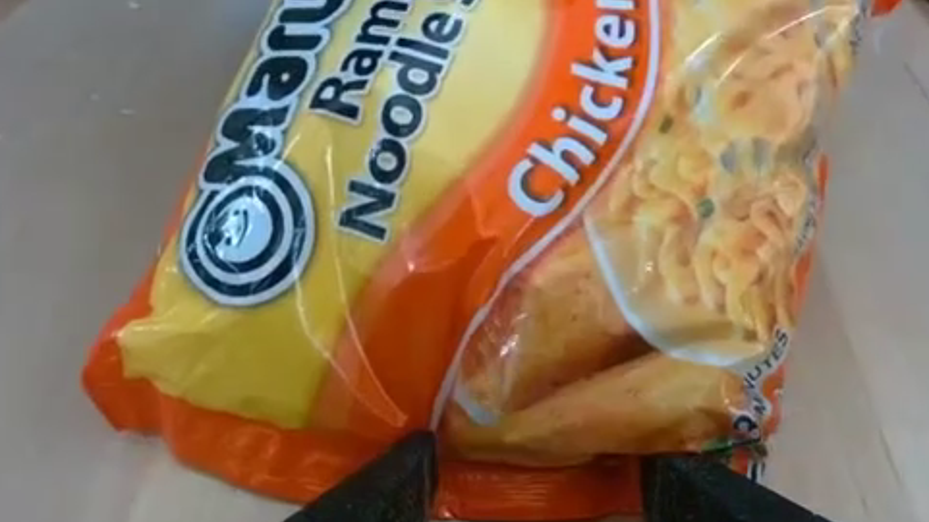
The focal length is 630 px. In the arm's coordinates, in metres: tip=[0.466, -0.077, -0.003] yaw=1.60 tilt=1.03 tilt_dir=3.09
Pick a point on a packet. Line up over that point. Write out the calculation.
Packet: at (489, 252)
Spot straight below the gripper: (532, 457)
Error right in the image ≈ -0.012 m
Error up in the image ≈ 0.017 m
Image right, in the arm's axes = (cos(yaw), sin(yaw)) = (cos(1.60), sin(1.60)) = (-0.029, 1.000)
Image up, in the arm's axes = (-sin(yaw), cos(yaw)) = (-1.000, -0.029)
Move = error right × image right + error up × image up = -0.012 × (-0.029, 1.000) + 0.017 × (-1.000, -0.029) = (-0.017, -0.012) m
New position = tip + move = (0.466, -0.077) + (-0.017, -0.012) = (0.449, -0.089) m
Distance to move = √((-0.017)² + (-0.012)²) = 0.021 m
Already lined up (within 0.02 m)? 0.021 ≥ 0.02, so no
